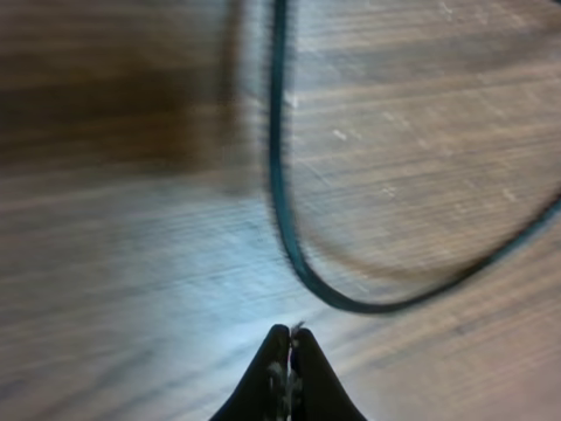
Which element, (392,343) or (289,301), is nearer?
(289,301)

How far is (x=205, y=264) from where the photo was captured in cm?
13.0

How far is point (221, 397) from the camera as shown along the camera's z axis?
15.8 centimetres

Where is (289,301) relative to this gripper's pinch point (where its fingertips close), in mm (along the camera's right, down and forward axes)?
(1, 0, 49)

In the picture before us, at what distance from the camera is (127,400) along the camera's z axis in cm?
14.8

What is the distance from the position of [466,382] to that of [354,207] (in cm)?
13.2

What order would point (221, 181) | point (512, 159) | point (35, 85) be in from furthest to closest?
point (512, 159) → point (221, 181) → point (35, 85)

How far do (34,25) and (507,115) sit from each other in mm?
145

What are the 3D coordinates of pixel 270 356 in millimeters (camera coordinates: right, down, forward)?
(-2, 29, 75)

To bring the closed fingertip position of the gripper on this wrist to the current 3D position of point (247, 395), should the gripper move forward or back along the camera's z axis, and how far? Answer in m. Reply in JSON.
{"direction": "back", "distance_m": 0.034}

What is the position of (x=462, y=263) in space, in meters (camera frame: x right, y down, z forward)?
(0.077, 0.022, 0.157)

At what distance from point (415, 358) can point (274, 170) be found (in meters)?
0.12

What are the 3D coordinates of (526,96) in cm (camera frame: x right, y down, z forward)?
(8.7, -4.0, 13.0)

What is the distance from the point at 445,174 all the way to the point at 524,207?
4.5 centimetres

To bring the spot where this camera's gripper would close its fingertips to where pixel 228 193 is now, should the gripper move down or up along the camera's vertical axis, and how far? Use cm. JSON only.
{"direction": "up", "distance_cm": 3.9}

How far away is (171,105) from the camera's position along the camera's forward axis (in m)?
0.11

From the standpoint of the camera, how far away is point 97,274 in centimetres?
12.3

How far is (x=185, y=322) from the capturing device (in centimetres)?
13.8

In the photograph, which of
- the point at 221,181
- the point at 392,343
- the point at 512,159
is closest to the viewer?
the point at 221,181

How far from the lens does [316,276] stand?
0.14 metres

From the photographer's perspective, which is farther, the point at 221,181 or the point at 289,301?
the point at 289,301

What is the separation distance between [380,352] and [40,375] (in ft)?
0.44

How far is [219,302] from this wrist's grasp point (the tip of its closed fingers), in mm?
49

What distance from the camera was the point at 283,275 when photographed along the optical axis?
139 mm

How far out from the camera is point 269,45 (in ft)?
0.34

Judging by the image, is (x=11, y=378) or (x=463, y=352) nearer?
(x=11, y=378)

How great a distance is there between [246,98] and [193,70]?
16mm
